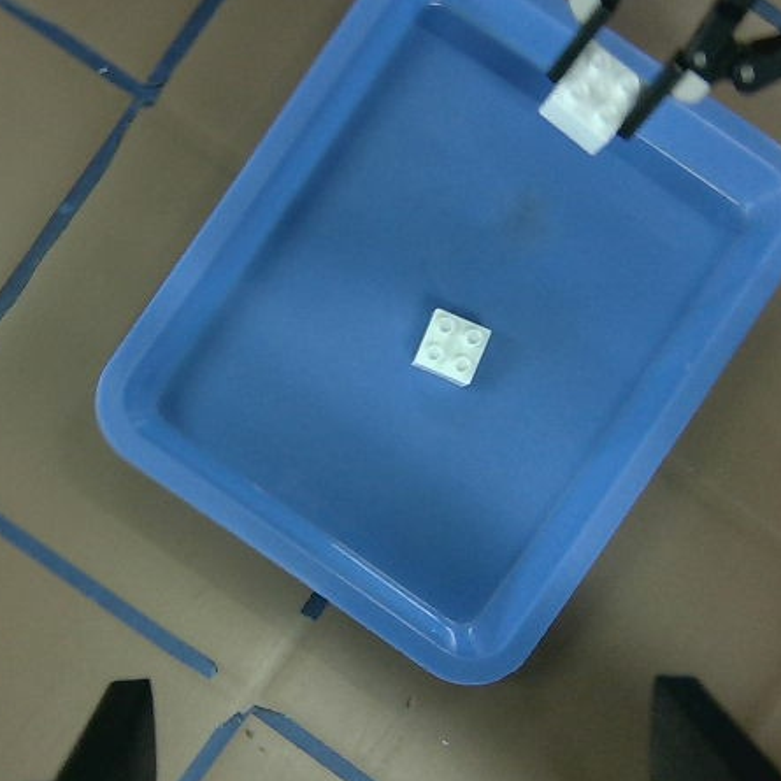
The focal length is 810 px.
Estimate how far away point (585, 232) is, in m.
0.458
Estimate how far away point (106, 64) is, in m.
0.458
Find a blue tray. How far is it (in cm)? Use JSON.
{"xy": [411, 188], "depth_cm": 45.7}
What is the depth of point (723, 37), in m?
0.315
